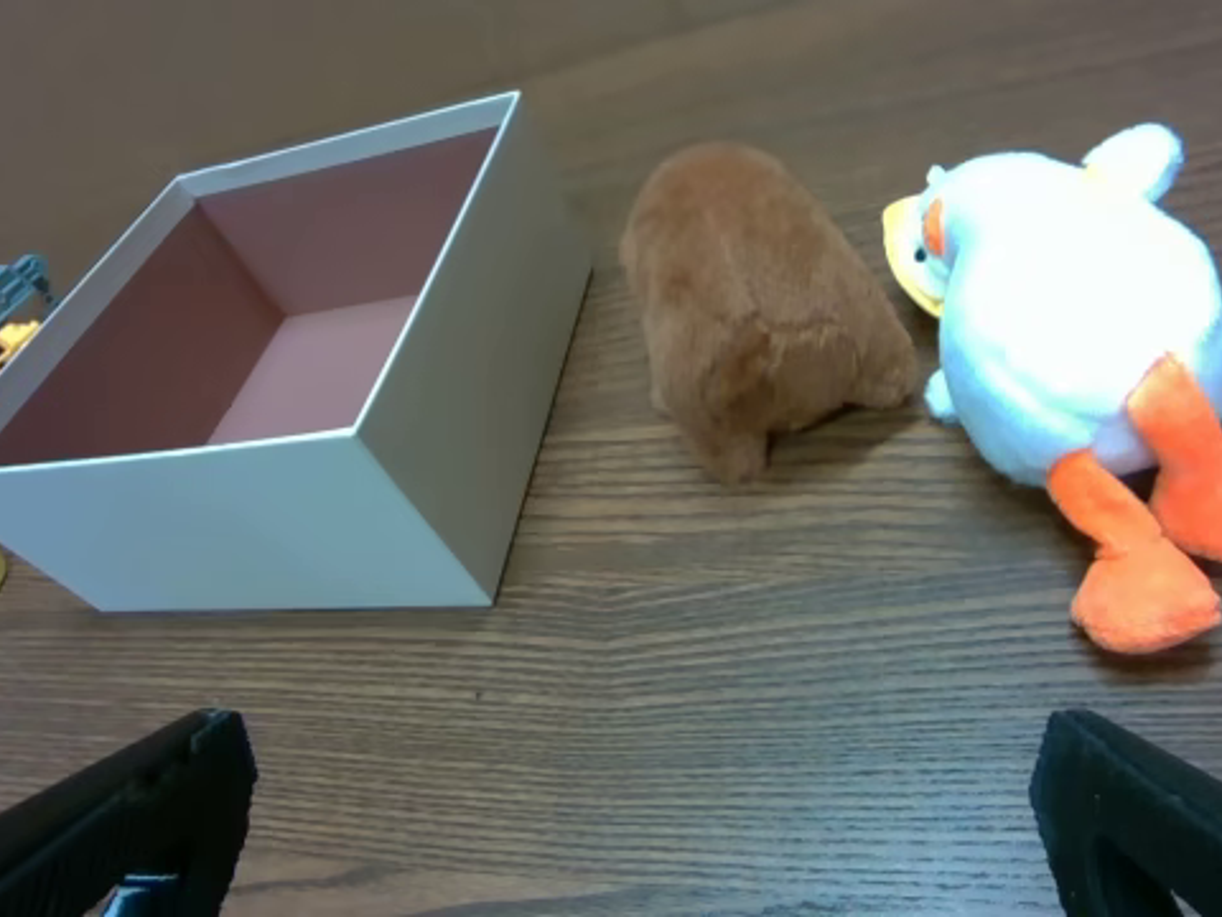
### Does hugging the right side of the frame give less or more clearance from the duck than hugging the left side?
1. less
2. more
1

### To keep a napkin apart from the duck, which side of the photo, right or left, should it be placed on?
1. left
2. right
1

